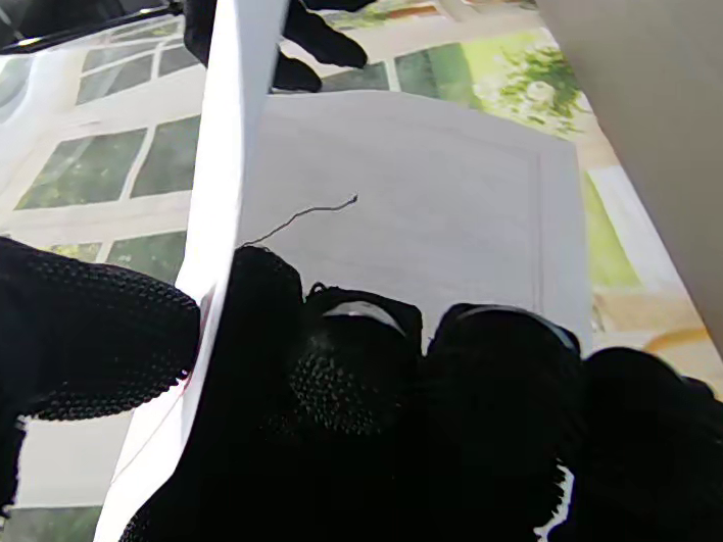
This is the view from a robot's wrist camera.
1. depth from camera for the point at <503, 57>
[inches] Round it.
32
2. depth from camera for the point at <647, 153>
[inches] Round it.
22
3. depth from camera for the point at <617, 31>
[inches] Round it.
23
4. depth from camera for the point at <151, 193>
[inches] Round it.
29
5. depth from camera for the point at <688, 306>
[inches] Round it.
21
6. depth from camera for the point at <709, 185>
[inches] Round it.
18
